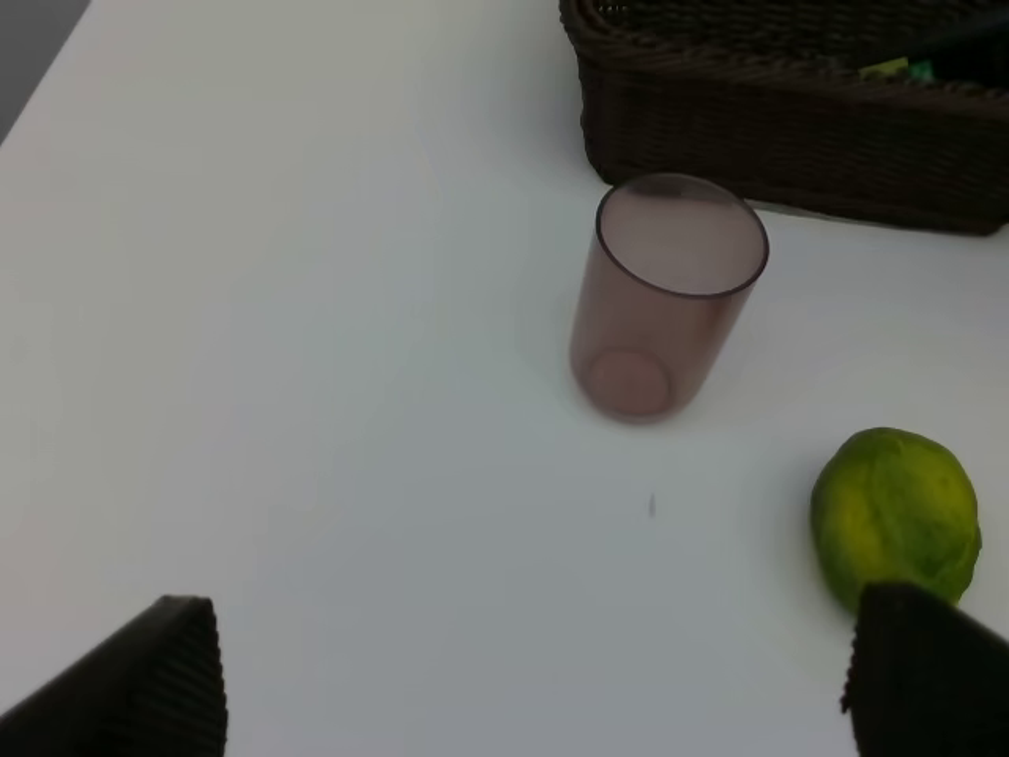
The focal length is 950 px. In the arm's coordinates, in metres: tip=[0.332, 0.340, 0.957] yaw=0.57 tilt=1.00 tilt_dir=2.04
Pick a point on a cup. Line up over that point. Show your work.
Cup: pixel (662, 292)
Going straight down, the gripper lands: below the picture
Error right in the picture ≈ 0.077 m
Error up in the picture ≈ 0.179 m
Picture right, in the arm's axes = (cos(yaw), sin(yaw)) = (cos(0.57), sin(0.57)) = (0.842, 0.540)
Picture up, in the arm's axes = (-sin(yaw), cos(yaw)) = (-0.540, 0.842)
Move = error right × picture right + error up × picture up = 0.077 × (0.842, 0.540) + 0.179 × (-0.540, 0.842) = (-0.032, 0.192) m
Target = tip + move = (0.332, 0.340) + (-0.032, 0.192) = (0.300, 0.532) m
Distance to move = √((-0.032)² + 0.192²) = 0.195 m
Lined up already (within 0.02 m)? 0.195 ≥ 0.02, so no
